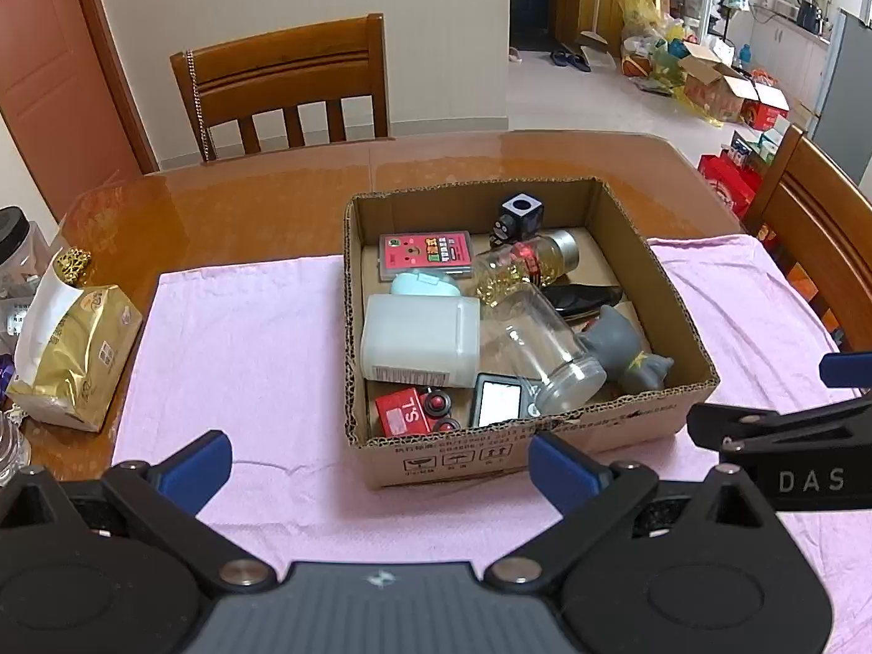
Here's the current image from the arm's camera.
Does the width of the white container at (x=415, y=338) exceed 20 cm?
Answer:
No.
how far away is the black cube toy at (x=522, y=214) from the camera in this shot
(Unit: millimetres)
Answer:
391 mm.
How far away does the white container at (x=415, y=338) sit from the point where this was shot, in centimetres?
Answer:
32.0 cm.
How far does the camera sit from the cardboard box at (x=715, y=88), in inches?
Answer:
82.8 in.
